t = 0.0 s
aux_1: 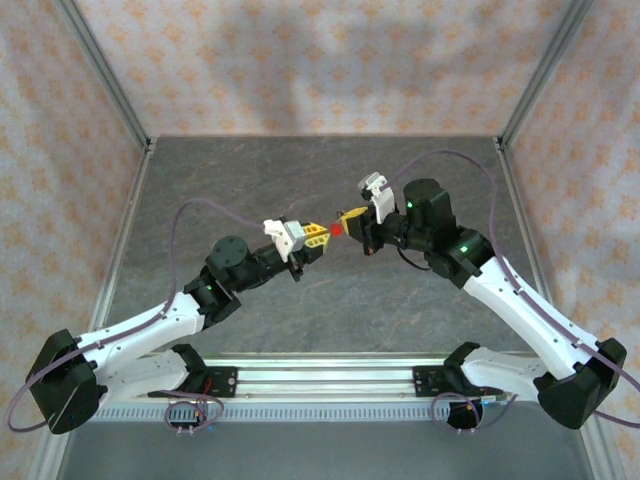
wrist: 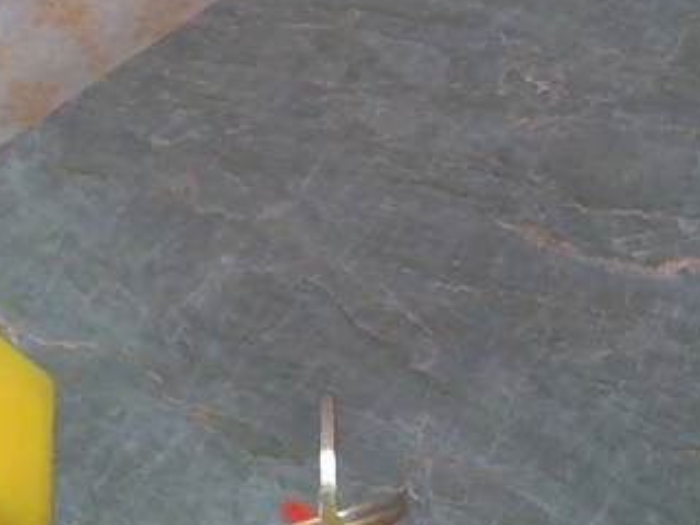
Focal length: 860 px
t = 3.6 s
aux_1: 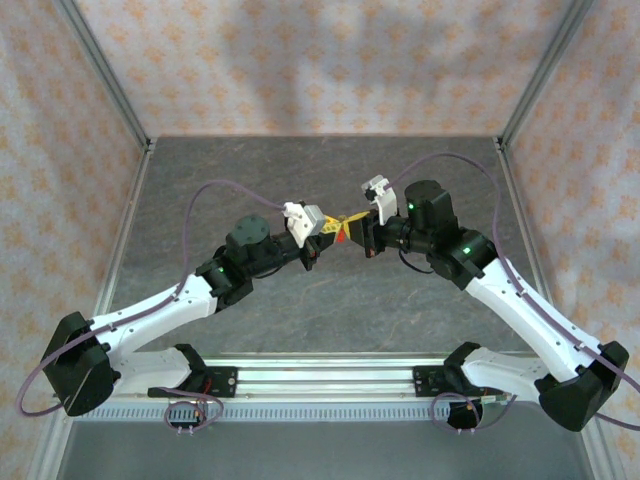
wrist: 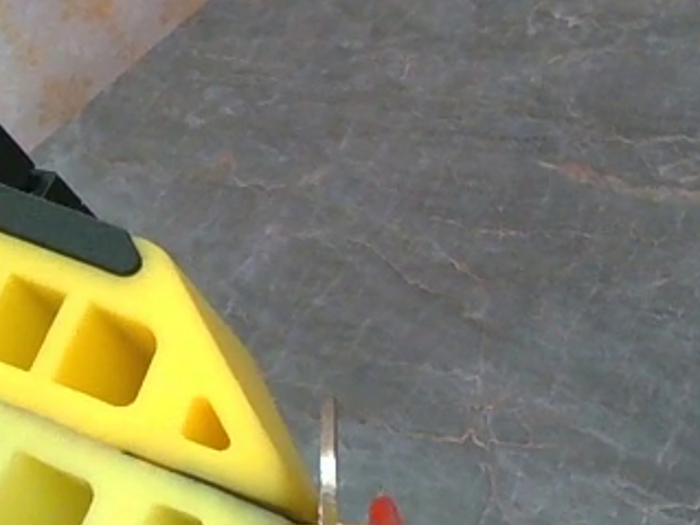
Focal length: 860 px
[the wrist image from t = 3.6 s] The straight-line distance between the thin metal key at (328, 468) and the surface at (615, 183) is 40.9 cm.
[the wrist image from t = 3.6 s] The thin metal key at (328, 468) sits 8.8 cm from the camera.
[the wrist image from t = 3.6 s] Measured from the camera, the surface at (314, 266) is 50.8 cm away.
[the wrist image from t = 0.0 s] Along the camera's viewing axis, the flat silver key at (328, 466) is 8.9 cm out.
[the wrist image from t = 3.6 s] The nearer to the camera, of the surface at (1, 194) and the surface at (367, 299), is the surface at (1, 194).
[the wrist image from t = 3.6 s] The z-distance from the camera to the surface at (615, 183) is 46.5 cm.
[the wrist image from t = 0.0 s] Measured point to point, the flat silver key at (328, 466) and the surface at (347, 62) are 56.3 cm apart.
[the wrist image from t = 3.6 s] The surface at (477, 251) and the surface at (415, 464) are 12.4 cm apart.
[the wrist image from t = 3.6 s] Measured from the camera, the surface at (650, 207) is 44.9 cm away.
